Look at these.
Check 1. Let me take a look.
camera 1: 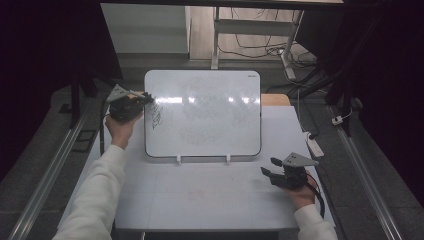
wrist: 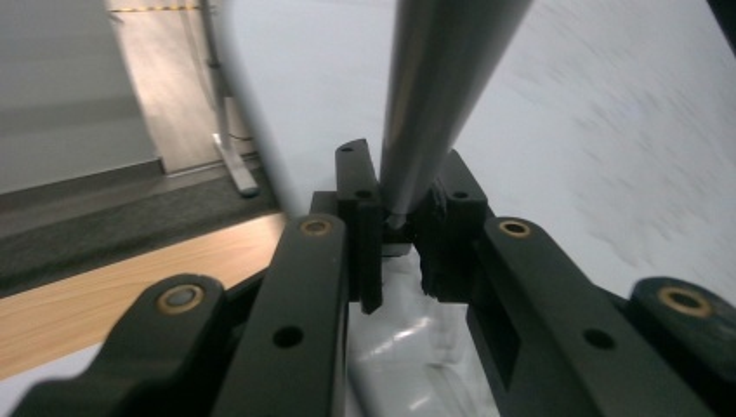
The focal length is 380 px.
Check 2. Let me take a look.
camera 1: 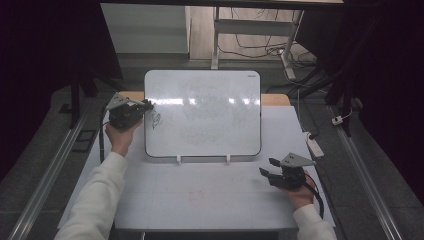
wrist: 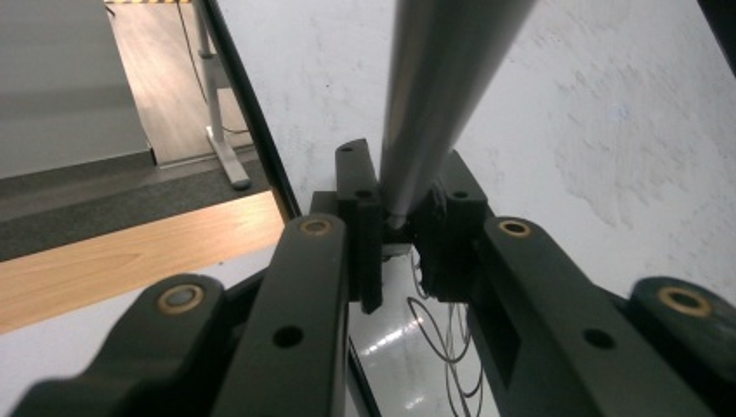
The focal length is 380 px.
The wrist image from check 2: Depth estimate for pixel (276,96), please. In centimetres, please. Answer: The camera is 12.1 cm from pixel (276,96).
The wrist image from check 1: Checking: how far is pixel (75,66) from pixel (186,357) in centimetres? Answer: It's about 146.4 cm.
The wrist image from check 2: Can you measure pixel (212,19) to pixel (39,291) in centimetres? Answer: 28.3 cm or so.
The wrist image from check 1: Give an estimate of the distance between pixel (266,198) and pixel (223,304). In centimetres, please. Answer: Approximately 142.6 cm.
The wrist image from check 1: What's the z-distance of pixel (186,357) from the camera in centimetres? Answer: About 5.1 cm from the camera.
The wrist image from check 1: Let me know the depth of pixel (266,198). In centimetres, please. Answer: Roughly 143.9 cm.
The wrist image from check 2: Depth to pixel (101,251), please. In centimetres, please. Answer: Close to 31.7 cm.
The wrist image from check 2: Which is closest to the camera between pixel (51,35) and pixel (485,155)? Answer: Should be pixel (485,155).
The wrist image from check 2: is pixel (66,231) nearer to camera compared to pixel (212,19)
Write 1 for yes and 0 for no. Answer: 0
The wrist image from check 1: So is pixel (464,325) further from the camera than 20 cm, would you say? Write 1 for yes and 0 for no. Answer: 0
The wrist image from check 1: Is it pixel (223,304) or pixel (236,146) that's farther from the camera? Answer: pixel (236,146)
